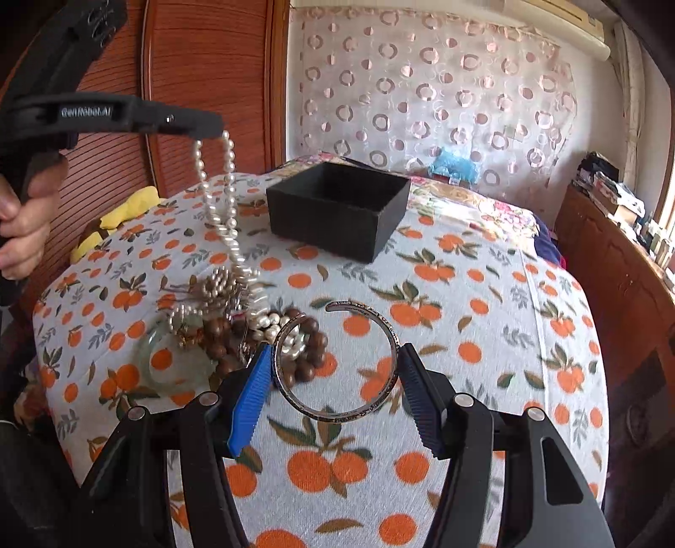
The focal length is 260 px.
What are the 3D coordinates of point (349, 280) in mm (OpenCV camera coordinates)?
(12, -4, 238)

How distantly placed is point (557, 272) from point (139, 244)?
581 millimetres

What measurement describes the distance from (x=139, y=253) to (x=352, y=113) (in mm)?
2070

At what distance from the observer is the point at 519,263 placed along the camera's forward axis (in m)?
0.272

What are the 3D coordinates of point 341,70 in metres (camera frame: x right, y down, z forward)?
(0.038, -1.720, 1.565)

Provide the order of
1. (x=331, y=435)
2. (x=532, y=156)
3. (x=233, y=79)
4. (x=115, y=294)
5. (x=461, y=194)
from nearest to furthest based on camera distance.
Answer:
(x=331, y=435), (x=115, y=294), (x=233, y=79), (x=461, y=194), (x=532, y=156)

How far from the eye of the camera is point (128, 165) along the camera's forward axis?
62.0 centimetres

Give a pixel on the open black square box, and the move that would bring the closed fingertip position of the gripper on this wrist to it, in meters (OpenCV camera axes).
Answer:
(338, 211), offset (0.001, -0.104, 0.103)

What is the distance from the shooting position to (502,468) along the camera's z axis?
0.358ft

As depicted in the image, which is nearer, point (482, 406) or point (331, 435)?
point (482, 406)

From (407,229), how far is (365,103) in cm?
194.9

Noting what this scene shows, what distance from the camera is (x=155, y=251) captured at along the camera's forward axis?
26.8 cm

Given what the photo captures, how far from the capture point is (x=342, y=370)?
0.170 meters

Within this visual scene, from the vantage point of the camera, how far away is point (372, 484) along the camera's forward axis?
112 millimetres

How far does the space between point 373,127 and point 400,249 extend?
196.4 centimetres

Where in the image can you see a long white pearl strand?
[231,200]

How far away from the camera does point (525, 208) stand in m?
1.594

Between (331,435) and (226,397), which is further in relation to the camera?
(331,435)

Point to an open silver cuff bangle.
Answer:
(338, 363)

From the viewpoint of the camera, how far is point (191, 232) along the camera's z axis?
0.300 meters
